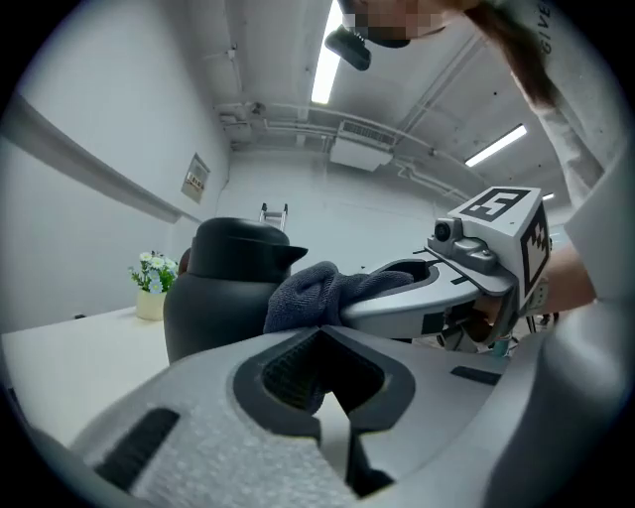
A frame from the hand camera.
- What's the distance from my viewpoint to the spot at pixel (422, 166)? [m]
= 2.53
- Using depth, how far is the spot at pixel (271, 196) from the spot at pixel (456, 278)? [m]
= 2.62
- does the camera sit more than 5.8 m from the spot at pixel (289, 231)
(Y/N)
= N
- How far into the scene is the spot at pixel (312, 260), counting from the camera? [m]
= 2.33
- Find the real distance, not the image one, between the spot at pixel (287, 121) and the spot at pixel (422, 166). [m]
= 2.77
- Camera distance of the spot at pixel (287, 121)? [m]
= 1.92
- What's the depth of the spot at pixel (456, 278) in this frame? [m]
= 0.08
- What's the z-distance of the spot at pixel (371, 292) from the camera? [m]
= 0.11
